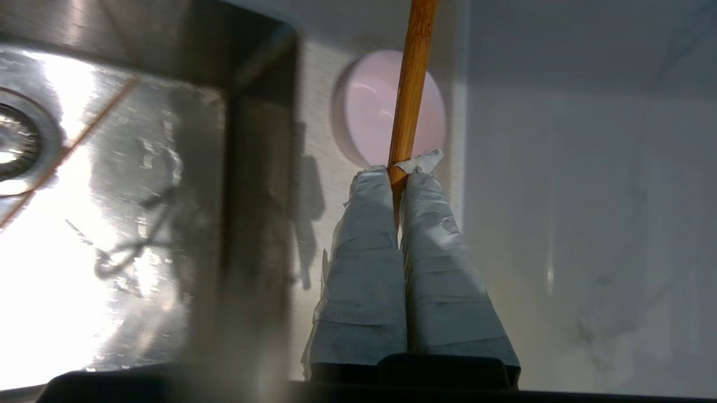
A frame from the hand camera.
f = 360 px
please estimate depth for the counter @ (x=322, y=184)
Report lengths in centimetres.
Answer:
around 37.6 centimetres
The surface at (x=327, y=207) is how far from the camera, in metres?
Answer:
around 0.369 metres
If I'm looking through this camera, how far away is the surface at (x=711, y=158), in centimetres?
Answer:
around 27.0 centimetres
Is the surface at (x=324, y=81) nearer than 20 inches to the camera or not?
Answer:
yes
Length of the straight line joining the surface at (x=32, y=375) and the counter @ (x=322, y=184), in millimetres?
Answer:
around 402 millimetres
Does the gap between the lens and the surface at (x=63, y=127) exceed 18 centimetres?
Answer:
yes
